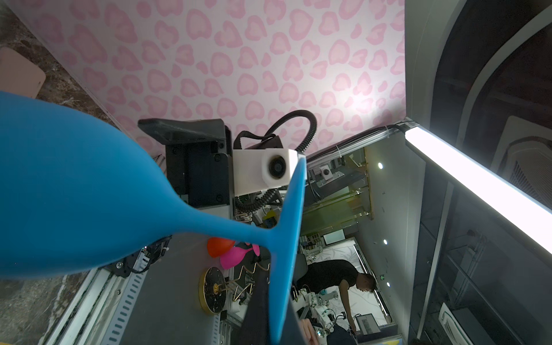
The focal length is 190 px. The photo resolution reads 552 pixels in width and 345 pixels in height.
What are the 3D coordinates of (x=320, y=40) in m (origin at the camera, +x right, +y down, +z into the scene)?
(0.164, -0.387, 0.602)

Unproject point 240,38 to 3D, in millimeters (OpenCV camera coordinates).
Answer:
(-84, -375, 579)

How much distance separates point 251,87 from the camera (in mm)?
659

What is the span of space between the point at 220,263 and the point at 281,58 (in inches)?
31.57

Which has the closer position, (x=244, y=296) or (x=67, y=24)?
(x=67, y=24)

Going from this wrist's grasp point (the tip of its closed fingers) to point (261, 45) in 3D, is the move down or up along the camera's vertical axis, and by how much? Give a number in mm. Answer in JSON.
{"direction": "up", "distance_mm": 416}

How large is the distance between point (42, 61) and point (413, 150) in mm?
1063

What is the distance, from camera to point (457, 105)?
2.006 meters

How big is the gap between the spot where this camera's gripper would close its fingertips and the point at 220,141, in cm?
14.5

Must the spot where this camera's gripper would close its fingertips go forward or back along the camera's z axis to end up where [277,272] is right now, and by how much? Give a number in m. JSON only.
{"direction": "back", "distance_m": 0.020}

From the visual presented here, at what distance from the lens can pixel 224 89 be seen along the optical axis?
25.73 inches

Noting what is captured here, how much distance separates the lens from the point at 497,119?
1.593 metres

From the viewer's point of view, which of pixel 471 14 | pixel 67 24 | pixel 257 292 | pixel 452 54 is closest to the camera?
pixel 257 292

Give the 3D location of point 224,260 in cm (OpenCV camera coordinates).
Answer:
(-19.7, 36.6, 85.8)

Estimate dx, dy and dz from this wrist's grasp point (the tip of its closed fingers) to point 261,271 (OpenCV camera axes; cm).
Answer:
(-3.4, 42.6, 90.1)

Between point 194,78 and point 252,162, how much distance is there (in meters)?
0.544

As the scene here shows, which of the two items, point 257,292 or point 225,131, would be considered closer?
point 257,292

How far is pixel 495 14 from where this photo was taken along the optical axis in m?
1.468

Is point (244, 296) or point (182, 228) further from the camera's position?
point (244, 296)

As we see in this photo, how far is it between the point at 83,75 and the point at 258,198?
2.351 ft

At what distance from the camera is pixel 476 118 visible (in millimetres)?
1687

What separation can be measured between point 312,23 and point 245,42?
20.5 cm

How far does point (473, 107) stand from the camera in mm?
1614

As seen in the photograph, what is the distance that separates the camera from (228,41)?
580mm

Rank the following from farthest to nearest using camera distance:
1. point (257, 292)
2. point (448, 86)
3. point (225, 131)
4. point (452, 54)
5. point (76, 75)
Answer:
point (448, 86), point (452, 54), point (76, 75), point (225, 131), point (257, 292)

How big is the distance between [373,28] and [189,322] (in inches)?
40.30

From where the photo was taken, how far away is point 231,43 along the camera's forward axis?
583 mm
